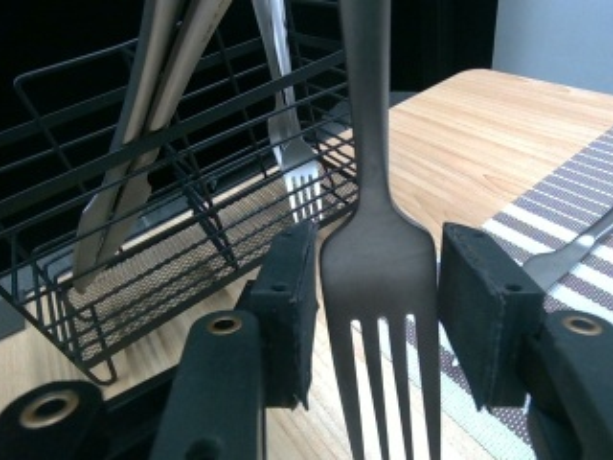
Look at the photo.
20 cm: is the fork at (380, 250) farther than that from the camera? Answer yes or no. No.
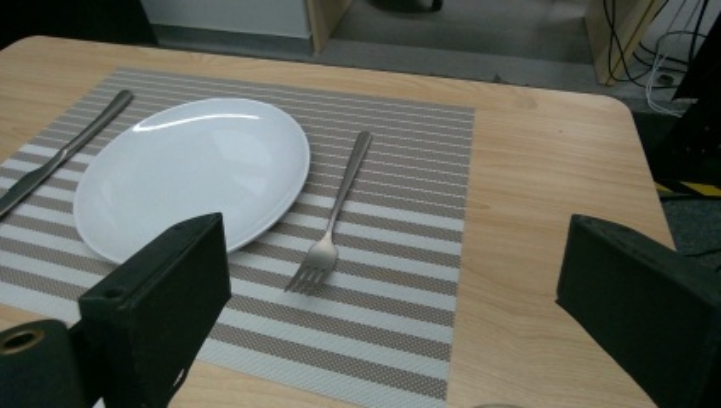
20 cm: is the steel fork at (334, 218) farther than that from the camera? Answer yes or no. Yes.
